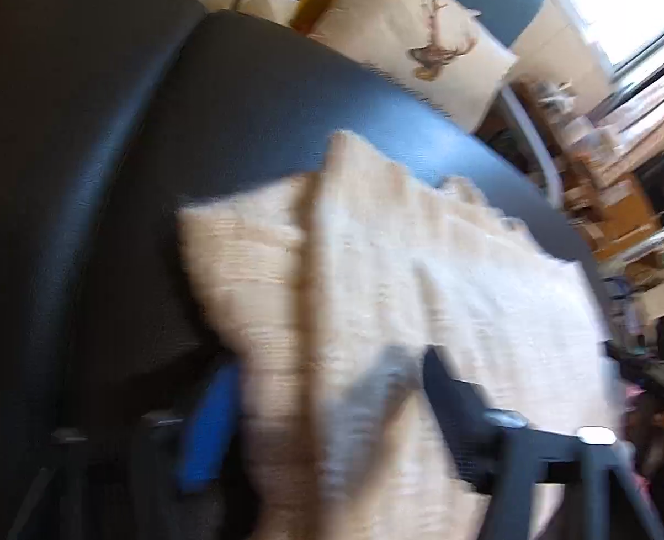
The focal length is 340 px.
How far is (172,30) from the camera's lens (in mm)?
184

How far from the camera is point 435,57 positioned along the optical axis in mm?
626

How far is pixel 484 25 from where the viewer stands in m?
0.669

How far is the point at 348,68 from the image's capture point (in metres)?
0.282

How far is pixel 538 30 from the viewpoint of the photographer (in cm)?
86.8

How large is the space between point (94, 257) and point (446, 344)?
152mm

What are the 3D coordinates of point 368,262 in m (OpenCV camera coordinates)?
(0.015, -0.003, 0.134)

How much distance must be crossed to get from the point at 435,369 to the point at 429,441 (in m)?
0.032

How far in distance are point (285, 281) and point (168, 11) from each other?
0.828ft

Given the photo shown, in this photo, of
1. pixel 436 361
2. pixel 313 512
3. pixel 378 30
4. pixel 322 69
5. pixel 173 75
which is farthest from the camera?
pixel 378 30

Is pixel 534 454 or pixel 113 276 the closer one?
pixel 534 454

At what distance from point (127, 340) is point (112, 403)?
25 mm

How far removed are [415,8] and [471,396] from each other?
755mm

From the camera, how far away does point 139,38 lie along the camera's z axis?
165 mm

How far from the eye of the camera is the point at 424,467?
4.14 inches

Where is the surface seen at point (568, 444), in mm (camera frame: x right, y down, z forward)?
(63, 47, 65)

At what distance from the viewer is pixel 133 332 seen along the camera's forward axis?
0.111 m

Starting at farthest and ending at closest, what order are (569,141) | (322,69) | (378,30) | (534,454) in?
(569,141) → (378,30) → (322,69) → (534,454)

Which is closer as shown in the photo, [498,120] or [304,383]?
[304,383]

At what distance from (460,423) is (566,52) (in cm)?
158.7

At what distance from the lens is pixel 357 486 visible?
0.089m

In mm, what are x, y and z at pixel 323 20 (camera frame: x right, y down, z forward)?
(-16, -524, 572)

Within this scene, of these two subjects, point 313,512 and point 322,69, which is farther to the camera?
point 322,69
